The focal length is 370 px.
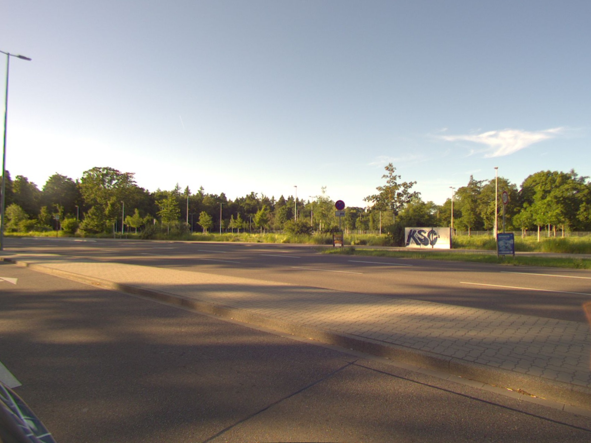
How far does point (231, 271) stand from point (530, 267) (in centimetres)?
1121

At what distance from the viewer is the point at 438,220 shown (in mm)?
27312

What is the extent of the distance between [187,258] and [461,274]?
12604 mm

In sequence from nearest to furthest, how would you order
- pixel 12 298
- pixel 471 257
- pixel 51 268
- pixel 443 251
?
pixel 12 298, pixel 51 268, pixel 471 257, pixel 443 251

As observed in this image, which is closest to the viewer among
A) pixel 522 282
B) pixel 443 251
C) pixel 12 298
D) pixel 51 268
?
pixel 12 298

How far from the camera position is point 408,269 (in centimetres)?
1268

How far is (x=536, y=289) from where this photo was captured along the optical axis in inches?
315

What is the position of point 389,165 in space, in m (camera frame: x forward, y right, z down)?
(28.51, 7.33, -4.26)

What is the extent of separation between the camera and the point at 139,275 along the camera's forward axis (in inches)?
407

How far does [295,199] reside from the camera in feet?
195

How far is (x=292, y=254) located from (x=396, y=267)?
913 centimetres

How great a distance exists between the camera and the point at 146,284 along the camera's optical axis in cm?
877

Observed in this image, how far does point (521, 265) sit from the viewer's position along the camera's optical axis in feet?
46.8

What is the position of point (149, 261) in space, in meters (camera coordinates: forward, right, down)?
(17.15, -6.67, 1.78)

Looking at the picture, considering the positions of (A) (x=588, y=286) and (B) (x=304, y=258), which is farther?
(B) (x=304, y=258)

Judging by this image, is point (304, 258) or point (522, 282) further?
point (304, 258)

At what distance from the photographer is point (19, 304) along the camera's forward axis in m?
7.49

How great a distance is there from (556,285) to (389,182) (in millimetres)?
20838

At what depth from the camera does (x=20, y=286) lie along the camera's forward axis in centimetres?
975

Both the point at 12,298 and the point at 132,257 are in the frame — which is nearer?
the point at 12,298

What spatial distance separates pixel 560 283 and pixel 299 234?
25.9 m

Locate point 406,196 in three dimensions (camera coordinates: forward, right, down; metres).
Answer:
(28.73, 8.72, -1.89)

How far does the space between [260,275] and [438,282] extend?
5118 millimetres
